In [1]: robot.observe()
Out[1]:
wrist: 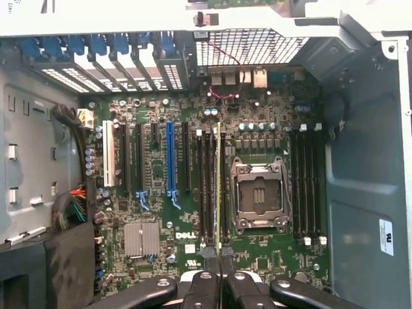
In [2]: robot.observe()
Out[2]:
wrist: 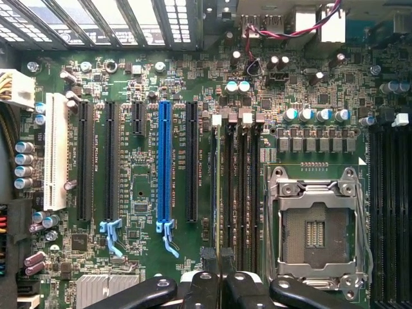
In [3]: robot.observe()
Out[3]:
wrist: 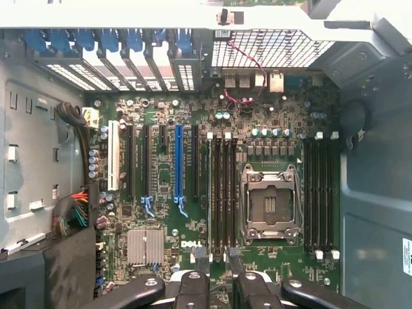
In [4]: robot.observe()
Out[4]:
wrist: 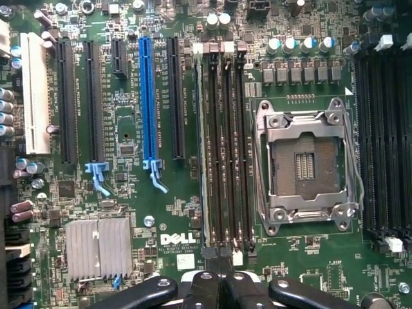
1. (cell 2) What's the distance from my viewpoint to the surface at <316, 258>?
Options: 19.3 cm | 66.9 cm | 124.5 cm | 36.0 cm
19.3 cm
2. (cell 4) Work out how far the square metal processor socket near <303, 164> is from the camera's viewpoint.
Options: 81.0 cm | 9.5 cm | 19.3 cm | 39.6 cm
19.3 cm
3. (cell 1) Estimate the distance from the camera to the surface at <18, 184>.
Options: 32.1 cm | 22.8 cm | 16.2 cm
22.8 cm
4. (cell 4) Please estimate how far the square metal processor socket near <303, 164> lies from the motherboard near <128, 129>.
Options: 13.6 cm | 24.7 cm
13.6 cm
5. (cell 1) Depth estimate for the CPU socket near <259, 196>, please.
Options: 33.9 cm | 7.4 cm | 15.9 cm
33.9 cm
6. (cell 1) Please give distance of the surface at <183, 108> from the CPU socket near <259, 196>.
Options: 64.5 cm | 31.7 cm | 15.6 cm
15.6 cm
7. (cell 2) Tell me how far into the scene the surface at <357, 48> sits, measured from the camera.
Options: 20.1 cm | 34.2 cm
20.1 cm
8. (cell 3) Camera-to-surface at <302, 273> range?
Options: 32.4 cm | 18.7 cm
32.4 cm
